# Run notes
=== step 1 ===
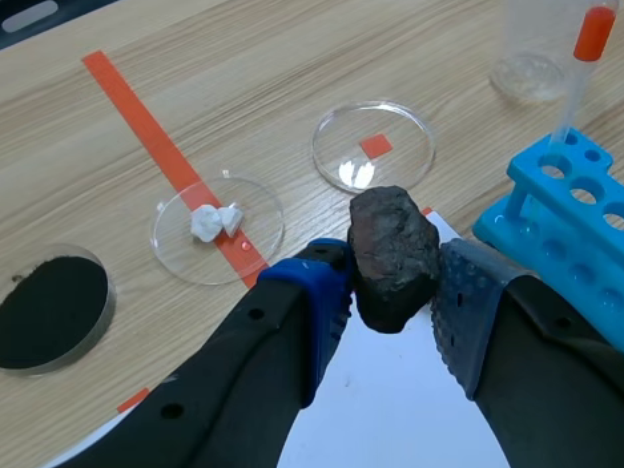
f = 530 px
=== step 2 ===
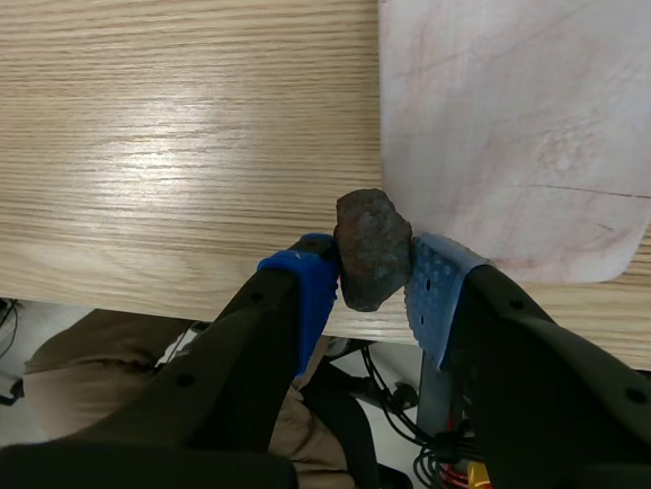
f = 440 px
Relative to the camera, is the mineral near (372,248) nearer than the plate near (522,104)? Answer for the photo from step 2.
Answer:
No
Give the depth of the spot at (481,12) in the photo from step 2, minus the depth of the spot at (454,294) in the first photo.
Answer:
-1.7 inches
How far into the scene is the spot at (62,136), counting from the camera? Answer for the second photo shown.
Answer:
~5.4 inches
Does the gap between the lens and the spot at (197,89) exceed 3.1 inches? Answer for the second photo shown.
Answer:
Yes
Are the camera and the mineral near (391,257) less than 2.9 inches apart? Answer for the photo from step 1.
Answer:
No
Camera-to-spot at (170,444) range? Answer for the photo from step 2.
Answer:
~2.5 inches
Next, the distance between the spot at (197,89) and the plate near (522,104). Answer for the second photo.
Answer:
~3.2 inches
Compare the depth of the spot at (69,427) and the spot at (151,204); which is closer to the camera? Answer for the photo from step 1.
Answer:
The spot at (69,427)
